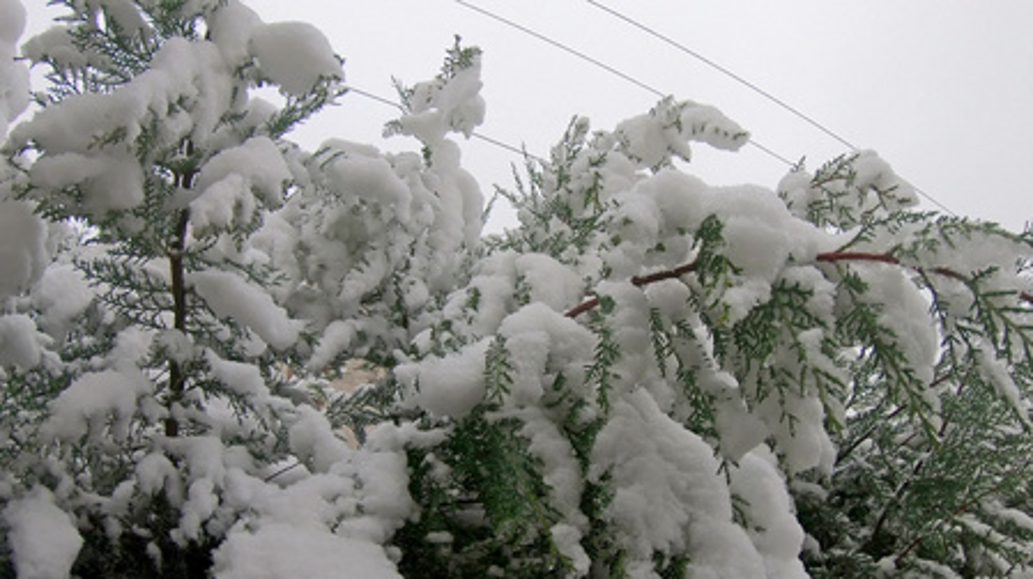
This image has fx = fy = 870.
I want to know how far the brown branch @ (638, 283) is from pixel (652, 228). 0.09 m
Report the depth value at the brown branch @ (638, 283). 1.36 m
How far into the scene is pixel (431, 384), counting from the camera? 1.38 m
